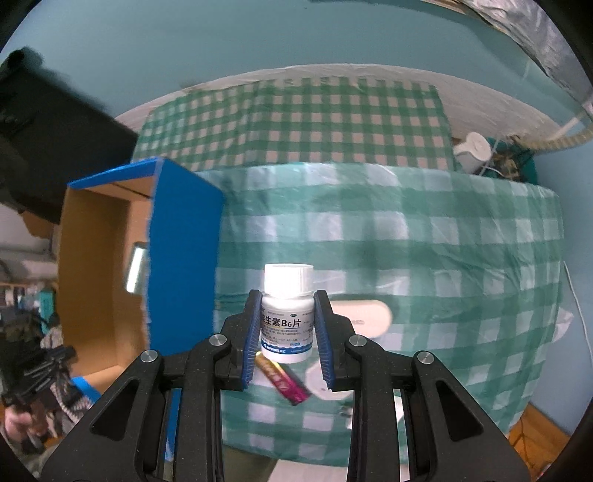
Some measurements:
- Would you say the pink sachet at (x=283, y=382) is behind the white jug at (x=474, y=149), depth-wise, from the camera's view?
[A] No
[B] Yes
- A
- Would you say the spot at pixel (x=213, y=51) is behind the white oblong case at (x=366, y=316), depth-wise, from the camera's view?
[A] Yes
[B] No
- A
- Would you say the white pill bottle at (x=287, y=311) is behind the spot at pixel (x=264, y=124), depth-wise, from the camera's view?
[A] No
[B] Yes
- A
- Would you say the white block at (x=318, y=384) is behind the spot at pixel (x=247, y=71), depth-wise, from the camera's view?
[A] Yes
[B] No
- B
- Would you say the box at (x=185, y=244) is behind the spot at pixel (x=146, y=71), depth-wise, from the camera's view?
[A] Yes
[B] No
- B
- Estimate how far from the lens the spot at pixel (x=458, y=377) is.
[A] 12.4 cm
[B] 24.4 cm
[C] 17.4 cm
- C
